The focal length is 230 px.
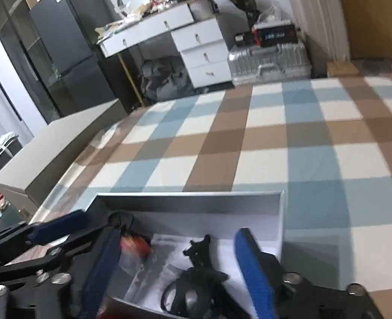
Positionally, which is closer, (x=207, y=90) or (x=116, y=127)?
(x=116, y=127)

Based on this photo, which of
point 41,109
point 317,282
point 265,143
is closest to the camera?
point 317,282

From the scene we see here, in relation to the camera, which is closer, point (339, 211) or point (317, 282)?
point (317, 282)

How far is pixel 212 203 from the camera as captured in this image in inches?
7.14

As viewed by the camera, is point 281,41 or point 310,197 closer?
point 310,197

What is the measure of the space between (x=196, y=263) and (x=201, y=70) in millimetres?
1601

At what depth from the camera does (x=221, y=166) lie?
0.30 m

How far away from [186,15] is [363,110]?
4.593 ft

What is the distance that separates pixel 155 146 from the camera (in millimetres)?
410

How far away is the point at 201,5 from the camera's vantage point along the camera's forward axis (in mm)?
1318

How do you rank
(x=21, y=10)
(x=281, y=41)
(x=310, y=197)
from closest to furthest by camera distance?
1. (x=310, y=197)
2. (x=281, y=41)
3. (x=21, y=10)

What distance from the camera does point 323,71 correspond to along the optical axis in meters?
1.27

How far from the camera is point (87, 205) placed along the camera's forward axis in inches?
13.08

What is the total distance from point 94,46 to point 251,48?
1290mm

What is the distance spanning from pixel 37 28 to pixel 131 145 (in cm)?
210.3

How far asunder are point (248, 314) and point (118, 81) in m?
2.08

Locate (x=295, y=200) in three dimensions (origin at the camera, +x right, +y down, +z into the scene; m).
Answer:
(0.102, 0.041, 0.220)

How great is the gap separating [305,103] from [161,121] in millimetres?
293

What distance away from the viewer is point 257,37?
1.14m

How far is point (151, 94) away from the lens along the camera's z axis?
193.5 centimetres

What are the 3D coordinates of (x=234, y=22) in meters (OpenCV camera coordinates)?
(0.327, -1.121, 1.644)

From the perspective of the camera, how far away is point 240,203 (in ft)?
0.56

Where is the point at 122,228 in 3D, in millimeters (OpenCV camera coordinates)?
(-68, 65, 203)
